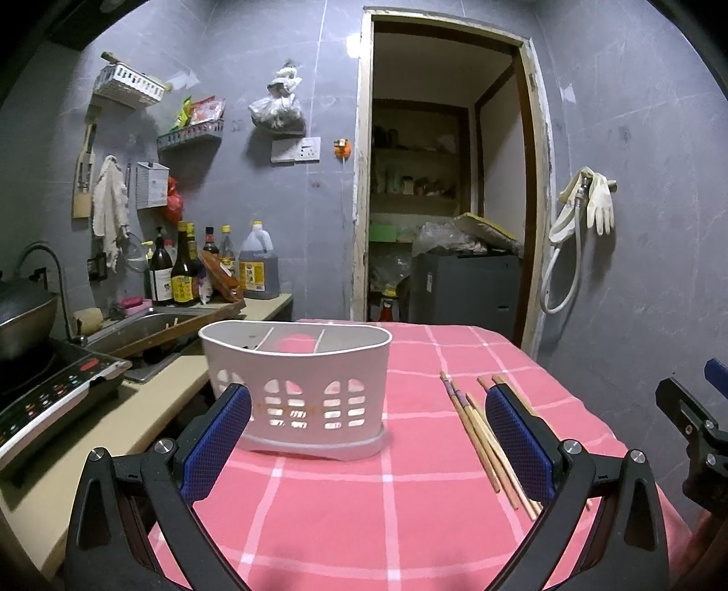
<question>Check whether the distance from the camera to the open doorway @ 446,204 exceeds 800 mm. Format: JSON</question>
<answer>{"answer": true}</answer>
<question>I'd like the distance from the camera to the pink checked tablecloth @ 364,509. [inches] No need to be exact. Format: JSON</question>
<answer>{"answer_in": 8}</answer>
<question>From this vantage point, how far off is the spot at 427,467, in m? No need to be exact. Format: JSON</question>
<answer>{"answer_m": 0.24}</answer>
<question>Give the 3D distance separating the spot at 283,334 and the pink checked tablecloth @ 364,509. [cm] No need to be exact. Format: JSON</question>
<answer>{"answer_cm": 20}</answer>
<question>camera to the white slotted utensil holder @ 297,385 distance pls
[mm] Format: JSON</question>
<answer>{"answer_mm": 227}</answer>
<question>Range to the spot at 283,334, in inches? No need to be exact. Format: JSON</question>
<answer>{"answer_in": 12}</answer>
